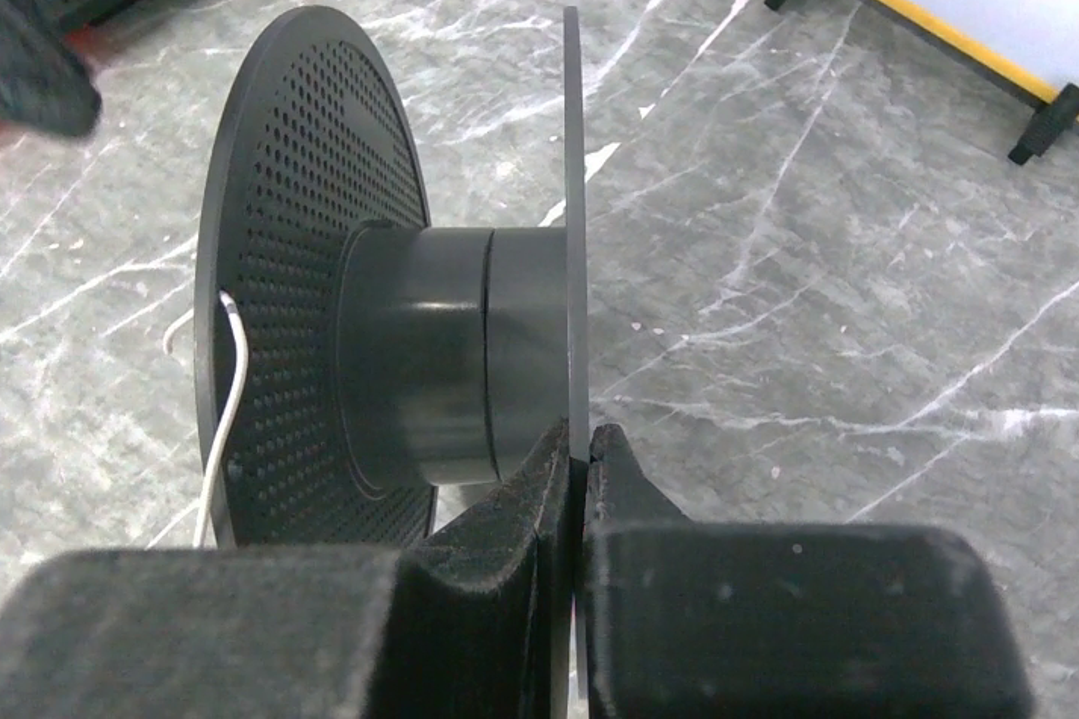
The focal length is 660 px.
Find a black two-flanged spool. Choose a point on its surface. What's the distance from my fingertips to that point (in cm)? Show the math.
Where the fingertips would meet: pixel (590, 435), depth ≈ 14.9 cm
Black two-flanged spool: pixel (413, 321), depth ≈ 17.0 cm
Forward = object depth - fingertip depth = 17.0 - 14.9 = 2.1 cm
Right of the fingertips ≈ -4.6 cm
Down from the fingertips ≈ -2.7 cm
Total distance = sqrt(forward^2 + right^2 + down^2) = sqrt(2.1^2 + (-4.6)^2 + (-2.7)^2) = 5.7 cm
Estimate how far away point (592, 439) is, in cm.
12.6
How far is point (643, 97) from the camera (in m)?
0.347
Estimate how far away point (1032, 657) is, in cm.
27.3
